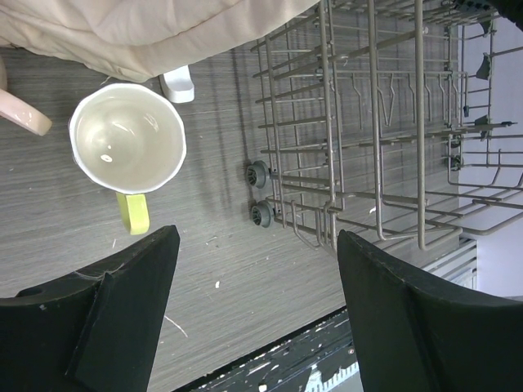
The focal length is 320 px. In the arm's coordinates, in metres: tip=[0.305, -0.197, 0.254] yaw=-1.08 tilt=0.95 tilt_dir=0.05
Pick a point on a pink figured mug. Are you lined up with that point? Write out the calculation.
Pink figured mug: pixel (15, 109)
Where the gripper would land if lowered straight down: (145, 200)
Gap right in the picture ≈ -0.107 m
Gap up in the picture ≈ 0.072 m
Picture right, in the arm's axes = (cos(yaw), sin(yaw)) = (cos(-1.08), sin(-1.08)) = (0.471, -0.882)
Picture up, in the arm's axes = (-sin(yaw), cos(yaw)) = (0.882, 0.471)
Move = gap right × picture right + gap up × picture up = -0.107 × (0.471, -0.882) + 0.072 × (0.882, 0.471) = (0.013, 0.128) m
Target = tip + move = (0.305, -0.197) + (0.013, 0.128) = (0.318, -0.069) m
Length of the move = √(0.013² + 0.128²) = 0.129 m
Lined up (within 0.02 m)? 0.129 ≥ 0.02, so no
